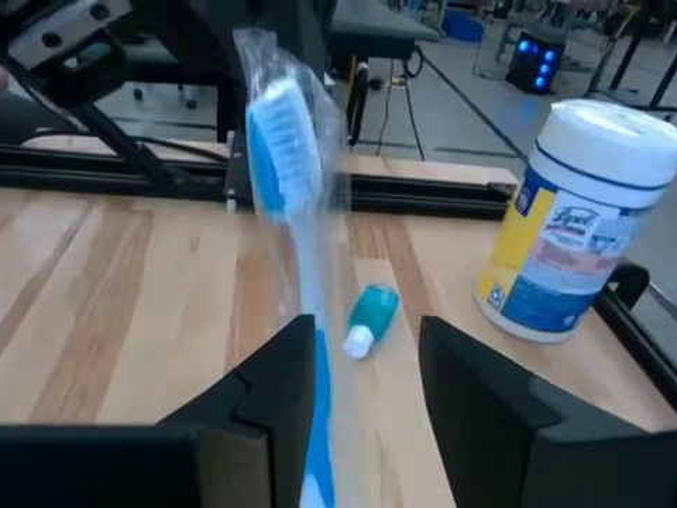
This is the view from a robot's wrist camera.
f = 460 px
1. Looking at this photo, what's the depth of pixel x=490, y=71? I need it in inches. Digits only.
197.4
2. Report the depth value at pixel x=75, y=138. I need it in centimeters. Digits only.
65.6
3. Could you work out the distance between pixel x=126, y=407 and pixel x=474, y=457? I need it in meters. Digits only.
0.332
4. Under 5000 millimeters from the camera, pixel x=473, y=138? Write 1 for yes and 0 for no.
1
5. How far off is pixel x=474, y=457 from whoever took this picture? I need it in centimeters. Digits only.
7.5
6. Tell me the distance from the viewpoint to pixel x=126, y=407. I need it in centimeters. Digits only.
34.0
